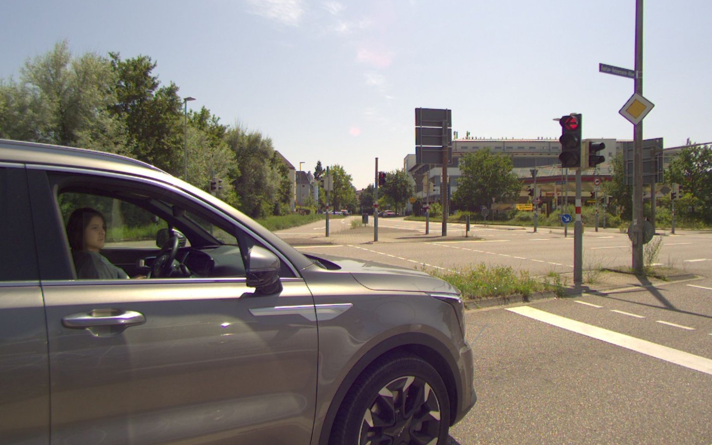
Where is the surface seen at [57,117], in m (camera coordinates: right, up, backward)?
(-14.66, 4.96, -21.41)

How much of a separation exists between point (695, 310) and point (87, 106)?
2605 cm

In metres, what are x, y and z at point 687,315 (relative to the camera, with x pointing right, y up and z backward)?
(4.83, -1.30, -6.91)

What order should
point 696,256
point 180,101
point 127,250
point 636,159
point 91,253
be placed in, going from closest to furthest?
point 91,253, point 127,250, point 696,256, point 180,101, point 636,159

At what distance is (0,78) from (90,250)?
2386 cm

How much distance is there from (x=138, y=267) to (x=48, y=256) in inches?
29.1

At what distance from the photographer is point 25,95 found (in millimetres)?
21862

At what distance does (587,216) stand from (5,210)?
2186 inches

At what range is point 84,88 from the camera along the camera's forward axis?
68.5 feet

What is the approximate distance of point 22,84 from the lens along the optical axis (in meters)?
20.0

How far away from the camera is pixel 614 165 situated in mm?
52858

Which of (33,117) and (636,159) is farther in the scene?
(636,159)

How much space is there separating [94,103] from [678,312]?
24.5 metres

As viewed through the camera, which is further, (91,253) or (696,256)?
(696,256)

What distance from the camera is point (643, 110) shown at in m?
11.2

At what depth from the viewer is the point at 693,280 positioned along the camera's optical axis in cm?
1014

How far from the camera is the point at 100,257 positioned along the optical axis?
2.76m

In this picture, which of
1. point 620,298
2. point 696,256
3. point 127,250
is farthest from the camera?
point 696,256

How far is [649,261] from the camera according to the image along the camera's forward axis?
12.2m

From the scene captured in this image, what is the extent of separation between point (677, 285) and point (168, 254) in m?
9.84

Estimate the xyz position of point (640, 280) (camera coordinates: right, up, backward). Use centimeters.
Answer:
(599, -117, -993)

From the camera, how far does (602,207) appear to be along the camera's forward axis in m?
52.7
